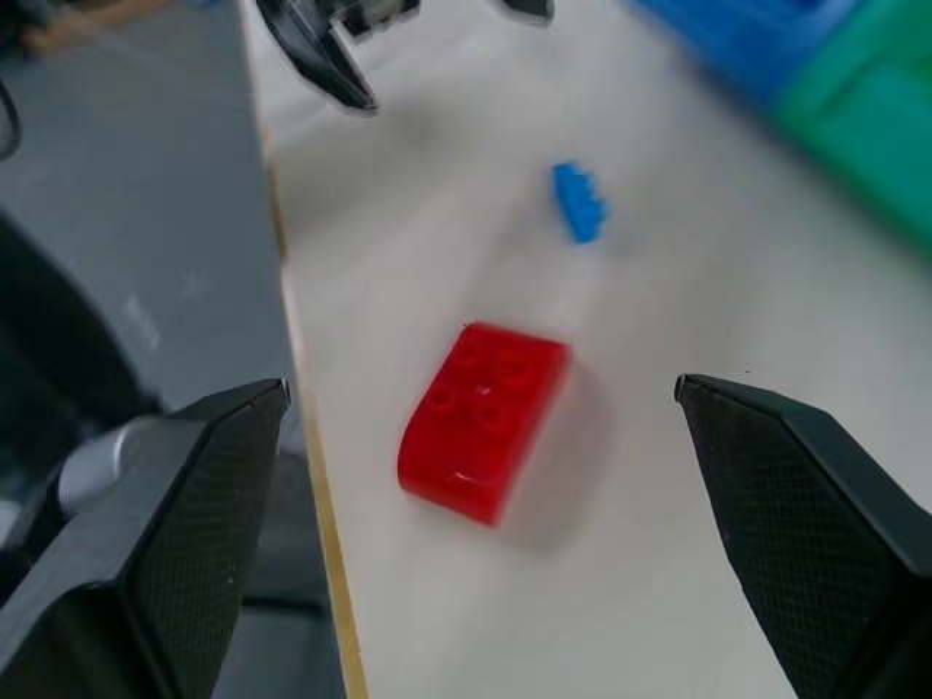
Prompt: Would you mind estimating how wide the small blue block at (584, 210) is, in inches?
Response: 0.5 in.

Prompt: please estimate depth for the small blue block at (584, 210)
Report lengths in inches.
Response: 8.2 in.

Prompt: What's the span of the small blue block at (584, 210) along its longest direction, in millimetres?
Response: 31 mm.

